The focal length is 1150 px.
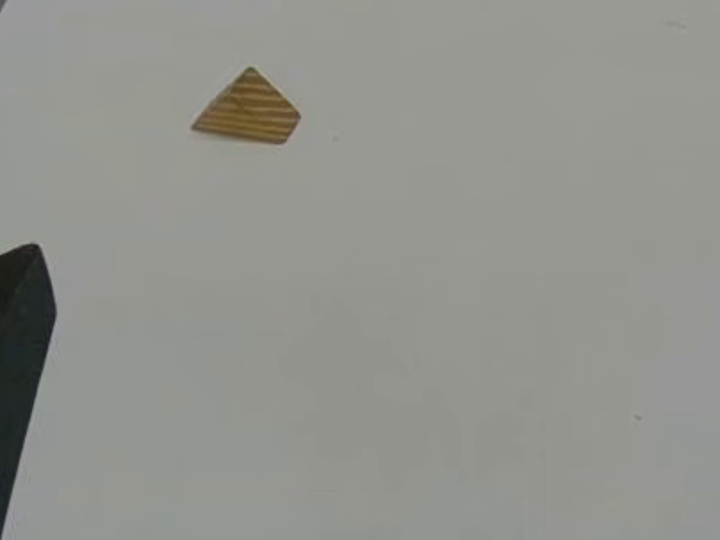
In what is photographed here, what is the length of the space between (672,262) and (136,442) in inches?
8.92

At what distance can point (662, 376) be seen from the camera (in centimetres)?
42.5

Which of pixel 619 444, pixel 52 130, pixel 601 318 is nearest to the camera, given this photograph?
pixel 619 444

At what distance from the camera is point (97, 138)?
561mm

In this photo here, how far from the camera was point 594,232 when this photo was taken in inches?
19.19

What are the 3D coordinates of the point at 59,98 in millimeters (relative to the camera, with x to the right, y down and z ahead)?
(-150, -85, 590)

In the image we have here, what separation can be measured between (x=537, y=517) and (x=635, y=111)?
0.24 meters

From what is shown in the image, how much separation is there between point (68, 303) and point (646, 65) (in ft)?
1.01

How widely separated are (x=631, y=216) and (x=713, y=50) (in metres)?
0.15

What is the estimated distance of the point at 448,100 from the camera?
568 millimetres

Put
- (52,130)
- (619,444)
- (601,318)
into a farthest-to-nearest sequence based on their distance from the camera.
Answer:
(52,130) > (601,318) > (619,444)

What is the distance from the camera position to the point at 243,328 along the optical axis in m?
0.46

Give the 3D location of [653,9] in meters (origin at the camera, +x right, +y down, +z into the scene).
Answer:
(0.160, -0.141, 0.623)

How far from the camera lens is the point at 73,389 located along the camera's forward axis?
43.9cm

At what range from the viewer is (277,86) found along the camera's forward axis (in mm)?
584

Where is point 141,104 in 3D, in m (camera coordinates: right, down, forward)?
(-0.107, -0.081, 0.580)

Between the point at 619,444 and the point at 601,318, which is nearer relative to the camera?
the point at 619,444

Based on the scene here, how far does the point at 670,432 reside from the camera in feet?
1.33

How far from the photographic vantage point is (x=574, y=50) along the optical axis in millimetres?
596

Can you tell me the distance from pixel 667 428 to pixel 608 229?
0.367 feet

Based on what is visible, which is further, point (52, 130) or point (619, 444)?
point (52, 130)
